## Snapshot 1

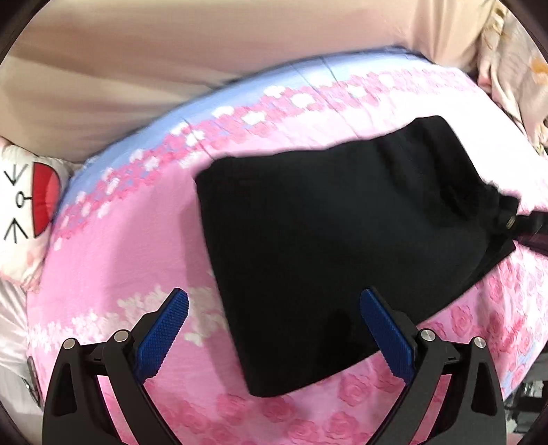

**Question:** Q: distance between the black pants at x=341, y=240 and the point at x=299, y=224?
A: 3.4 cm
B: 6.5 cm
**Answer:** A

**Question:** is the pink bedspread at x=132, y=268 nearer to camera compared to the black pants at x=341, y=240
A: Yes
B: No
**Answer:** B

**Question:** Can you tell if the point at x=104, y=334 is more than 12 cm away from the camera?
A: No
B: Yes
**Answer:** B

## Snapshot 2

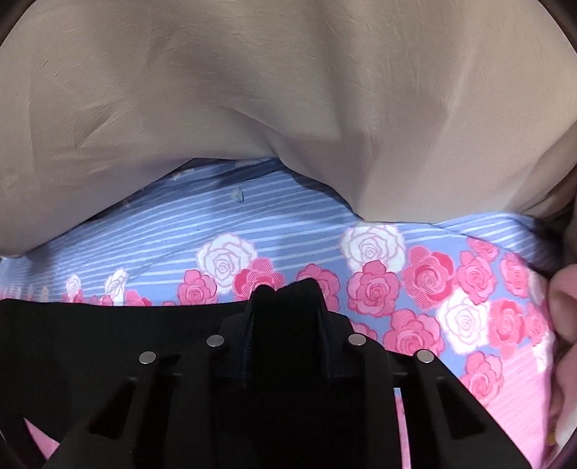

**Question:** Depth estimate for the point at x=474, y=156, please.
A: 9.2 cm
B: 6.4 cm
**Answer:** A

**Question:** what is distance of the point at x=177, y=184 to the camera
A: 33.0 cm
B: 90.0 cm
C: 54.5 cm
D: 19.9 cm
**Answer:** D

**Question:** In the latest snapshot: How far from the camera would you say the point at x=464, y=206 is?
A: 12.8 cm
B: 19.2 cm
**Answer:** A

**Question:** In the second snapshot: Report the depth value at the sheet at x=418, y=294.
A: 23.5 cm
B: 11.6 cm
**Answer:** B

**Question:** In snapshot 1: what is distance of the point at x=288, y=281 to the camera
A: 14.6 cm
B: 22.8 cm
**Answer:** A

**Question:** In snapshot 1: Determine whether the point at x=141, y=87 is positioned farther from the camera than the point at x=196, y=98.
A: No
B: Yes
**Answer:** A

